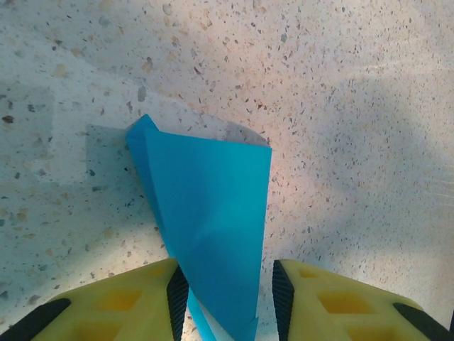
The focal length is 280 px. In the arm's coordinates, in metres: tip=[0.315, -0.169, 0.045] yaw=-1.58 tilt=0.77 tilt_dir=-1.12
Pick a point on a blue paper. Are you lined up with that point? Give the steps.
Blue paper: at (206, 185)
Going straight down, the gripper lands at: (185, 244)
Gap right in the image ~ 0.011 m
Gap up in the image ~ 0.024 m
Image right, in the arm's axes = (cos(yaw), sin(yaw)) = (cos(-1.58), sin(-1.58)) = (-0.009, -1.000)
Image up, in the arm's axes = (-sin(yaw), cos(yaw)) = (1.000, -0.009)
Move = gap right * image right + gap up * image up = 0.011 * (-0.009, -1.000) + 0.024 * (1.000, -0.009) = (0.024, -0.011) m
Goal = tip + move = (0.315, -0.169) + (0.024, -0.011) = (0.339, -0.180) m
Distance to move = sqrt(0.024**2 + (-0.011)**2) = 0.026 m
Lined up (within 0.02 m)? 0.026 >= 0.02, so no
